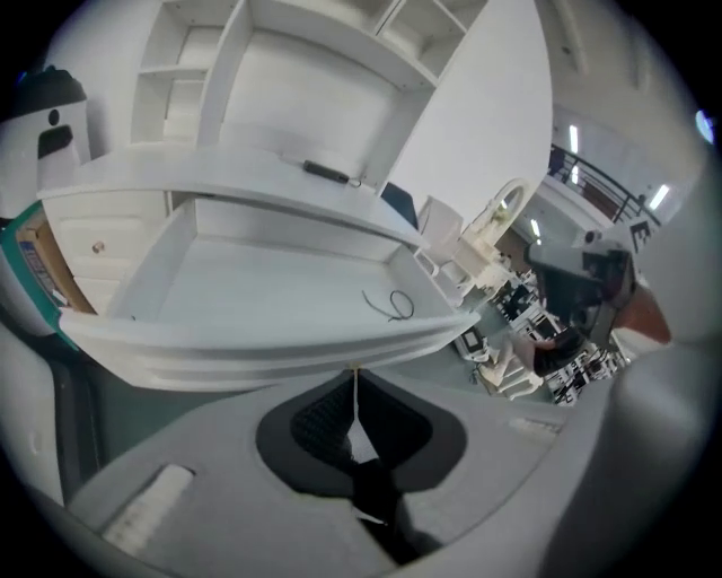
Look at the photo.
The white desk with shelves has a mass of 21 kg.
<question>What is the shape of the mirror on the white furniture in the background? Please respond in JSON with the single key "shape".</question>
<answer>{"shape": "oval"}</answer>
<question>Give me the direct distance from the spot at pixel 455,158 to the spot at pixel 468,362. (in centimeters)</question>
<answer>167 cm</answer>
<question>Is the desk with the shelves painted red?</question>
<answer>No, the desk with the shelves is white.</answer>
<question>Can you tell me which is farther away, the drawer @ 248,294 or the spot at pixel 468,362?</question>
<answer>the spot at pixel 468,362</answer>
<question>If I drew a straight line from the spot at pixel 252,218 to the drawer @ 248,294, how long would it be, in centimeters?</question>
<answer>17 cm</answer>
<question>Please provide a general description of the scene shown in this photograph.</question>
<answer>The photograph is a wide-angle view of a white desk with shelves above it, standing in a large indoor space. Part of a gripper is visible in the foreground, and a robotic arm can be seen on the right. Further white furniture and bright ceiling lights appear in the background.</answer>
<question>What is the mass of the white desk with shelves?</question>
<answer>The white desk with shelves has a mass of 21 kg.</answer>
